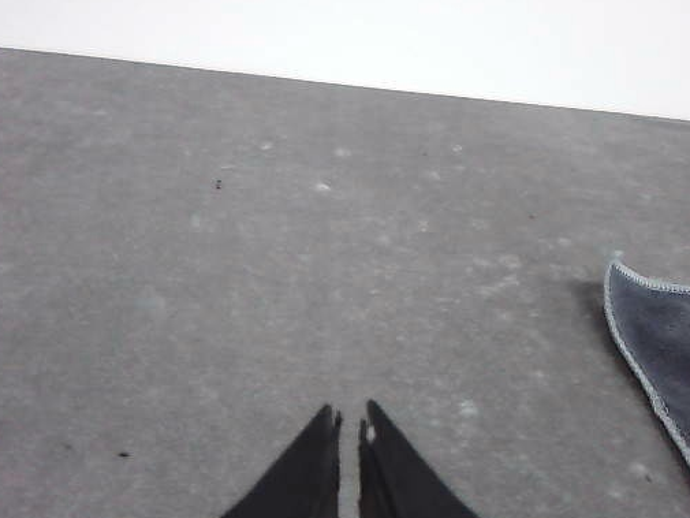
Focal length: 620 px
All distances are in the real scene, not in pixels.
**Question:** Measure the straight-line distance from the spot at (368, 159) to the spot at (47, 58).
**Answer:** Measured in 3D, the distance from the spot at (368, 159) to the spot at (47, 58) is 38.0cm.

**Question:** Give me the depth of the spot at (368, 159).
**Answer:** Along the camera's viewing axis, the spot at (368, 159) is 54.2cm out.

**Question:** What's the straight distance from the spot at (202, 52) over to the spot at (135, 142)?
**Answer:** Measured in 3D, the distance from the spot at (202, 52) to the spot at (135, 142) is 22.4cm.

